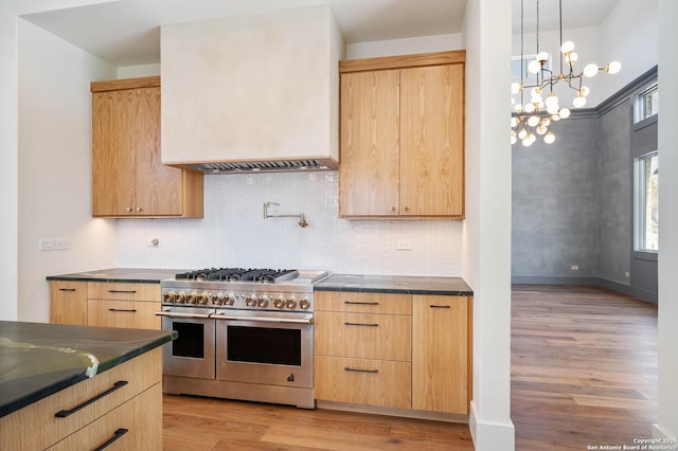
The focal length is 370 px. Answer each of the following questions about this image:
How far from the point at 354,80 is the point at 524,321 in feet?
13.6

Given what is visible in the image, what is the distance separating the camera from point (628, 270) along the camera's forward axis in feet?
22.3

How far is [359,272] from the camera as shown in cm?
321

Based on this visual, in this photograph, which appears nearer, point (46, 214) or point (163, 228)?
point (46, 214)

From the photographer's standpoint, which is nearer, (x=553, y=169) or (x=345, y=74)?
(x=345, y=74)

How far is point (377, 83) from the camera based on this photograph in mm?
2883

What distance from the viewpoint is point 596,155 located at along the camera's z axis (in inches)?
310

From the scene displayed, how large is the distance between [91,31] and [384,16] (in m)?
2.40

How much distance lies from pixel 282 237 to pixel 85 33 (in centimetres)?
236

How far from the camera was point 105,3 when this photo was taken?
2.71m

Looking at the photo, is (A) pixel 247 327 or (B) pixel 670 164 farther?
(A) pixel 247 327

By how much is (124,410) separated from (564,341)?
452 cm

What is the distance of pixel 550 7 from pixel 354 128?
225 inches

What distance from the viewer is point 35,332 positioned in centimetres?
136

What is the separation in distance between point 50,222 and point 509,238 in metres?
3.49

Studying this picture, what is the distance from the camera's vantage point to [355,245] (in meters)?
3.22

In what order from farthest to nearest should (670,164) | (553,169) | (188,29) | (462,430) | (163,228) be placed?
1. (553,169)
2. (163,228)
3. (188,29)
4. (462,430)
5. (670,164)

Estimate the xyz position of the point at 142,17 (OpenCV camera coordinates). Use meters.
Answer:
(-1.51, -1.60, 2.87)

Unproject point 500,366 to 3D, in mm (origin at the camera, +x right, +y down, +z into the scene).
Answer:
(918, 804, 2115)

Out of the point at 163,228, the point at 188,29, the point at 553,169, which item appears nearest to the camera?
the point at 188,29

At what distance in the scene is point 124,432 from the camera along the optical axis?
1186mm

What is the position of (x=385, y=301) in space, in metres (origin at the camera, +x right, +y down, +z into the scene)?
(0.31, 0.51, 2.53)

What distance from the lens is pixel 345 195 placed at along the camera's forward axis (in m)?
2.93
